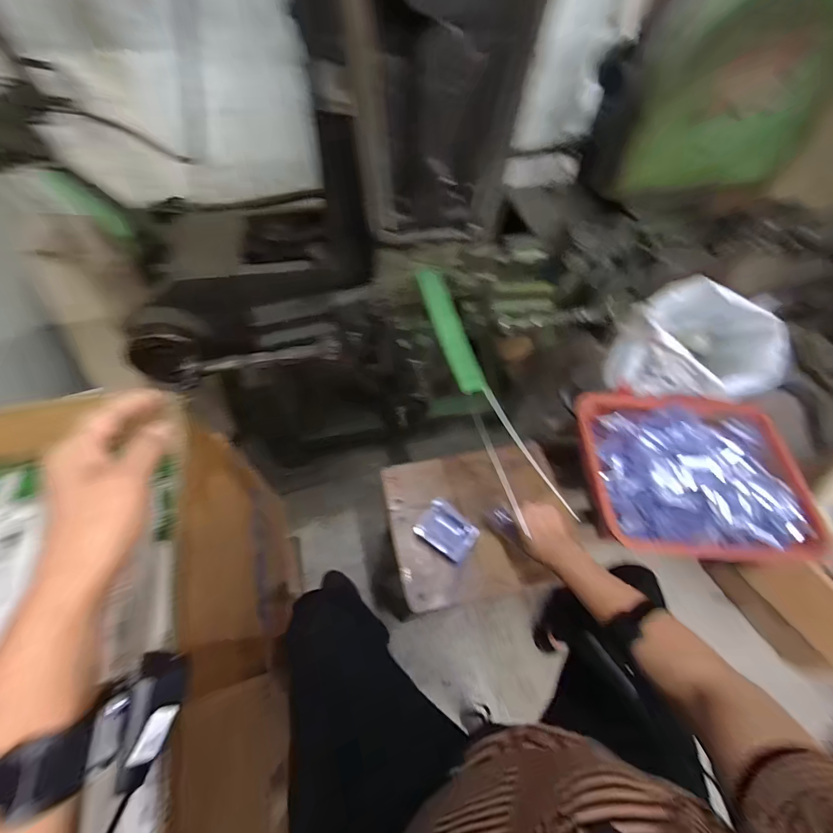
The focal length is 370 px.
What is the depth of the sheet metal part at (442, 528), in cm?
61.6
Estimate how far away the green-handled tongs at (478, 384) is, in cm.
54.5
